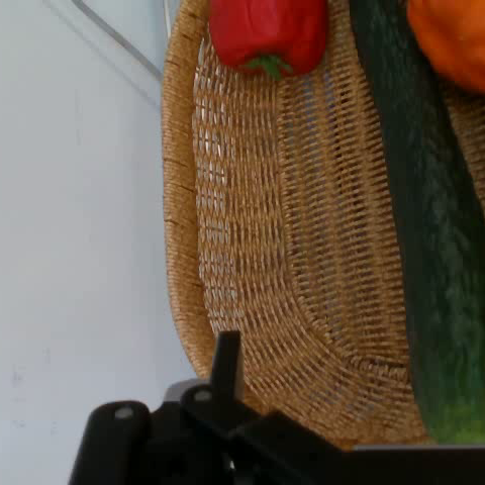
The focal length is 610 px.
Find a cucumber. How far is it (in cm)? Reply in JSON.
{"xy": [457, 318], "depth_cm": 23.4}
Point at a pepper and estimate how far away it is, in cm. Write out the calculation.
Position in the image: (275, 37)
Edge pixels: (211, 39), (325, 39)
Span in pixels = 325 - 211 = 114 px
True span ≈ 7.7 cm
Depth = focal length × true span / span in pixels = 610 × 7.7 / 114 = 41.2 cm
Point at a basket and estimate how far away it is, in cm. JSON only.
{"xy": [284, 255], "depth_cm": 41.5}
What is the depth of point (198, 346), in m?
0.361
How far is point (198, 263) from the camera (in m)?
0.396
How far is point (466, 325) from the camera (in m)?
0.231
